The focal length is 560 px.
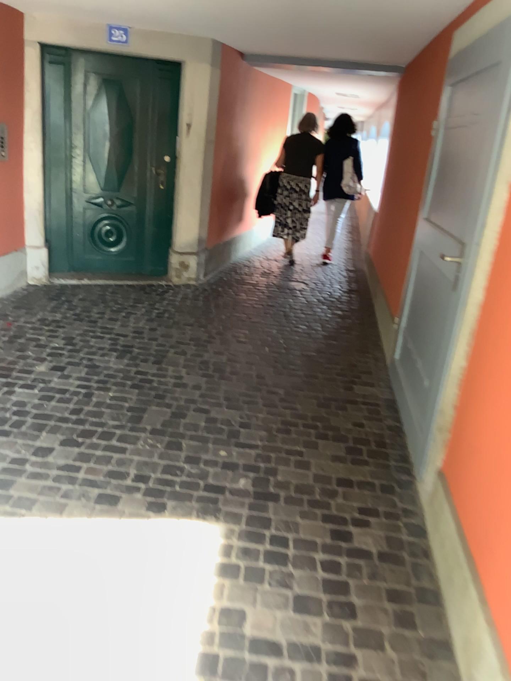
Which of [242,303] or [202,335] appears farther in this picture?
[242,303]

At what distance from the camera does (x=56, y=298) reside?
4.61 meters

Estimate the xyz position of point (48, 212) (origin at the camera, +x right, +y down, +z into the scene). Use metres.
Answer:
(-1.81, -1.05, 4.93)

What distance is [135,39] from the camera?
4.63m

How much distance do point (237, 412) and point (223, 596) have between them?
1.29m

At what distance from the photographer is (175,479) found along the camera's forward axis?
244cm

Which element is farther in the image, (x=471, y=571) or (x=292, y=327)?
(x=292, y=327)

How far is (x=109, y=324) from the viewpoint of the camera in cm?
414

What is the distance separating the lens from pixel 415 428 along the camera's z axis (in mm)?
2768

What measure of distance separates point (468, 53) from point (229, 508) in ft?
7.83

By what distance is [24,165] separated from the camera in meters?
4.43

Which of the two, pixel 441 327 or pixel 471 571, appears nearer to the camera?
pixel 471 571

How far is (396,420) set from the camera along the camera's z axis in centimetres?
312

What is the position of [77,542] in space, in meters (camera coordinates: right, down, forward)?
(-0.63, 0.75, 2.01)

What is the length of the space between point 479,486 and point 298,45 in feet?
12.7

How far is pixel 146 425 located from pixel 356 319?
237 cm

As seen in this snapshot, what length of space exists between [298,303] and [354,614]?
131 inches

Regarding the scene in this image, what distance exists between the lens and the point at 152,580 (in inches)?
74.4

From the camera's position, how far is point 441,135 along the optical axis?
3172 mm

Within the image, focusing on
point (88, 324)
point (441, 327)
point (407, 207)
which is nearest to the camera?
point (441, 327)

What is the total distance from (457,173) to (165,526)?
2.04 meters

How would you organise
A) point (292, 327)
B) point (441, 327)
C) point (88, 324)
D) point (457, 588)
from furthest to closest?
point (292, 327) > point (88, 324) > point (441, 327) > point (457, 588)

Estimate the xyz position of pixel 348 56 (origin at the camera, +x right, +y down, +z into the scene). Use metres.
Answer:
(0.77, -2.26, 4.59)
